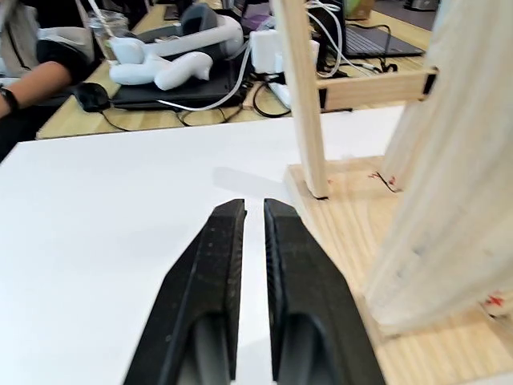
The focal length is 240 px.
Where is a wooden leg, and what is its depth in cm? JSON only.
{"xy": [300, 87], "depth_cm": 19.7}
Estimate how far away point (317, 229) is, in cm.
26.0
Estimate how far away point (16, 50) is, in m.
0.70
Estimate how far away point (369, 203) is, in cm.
28.5
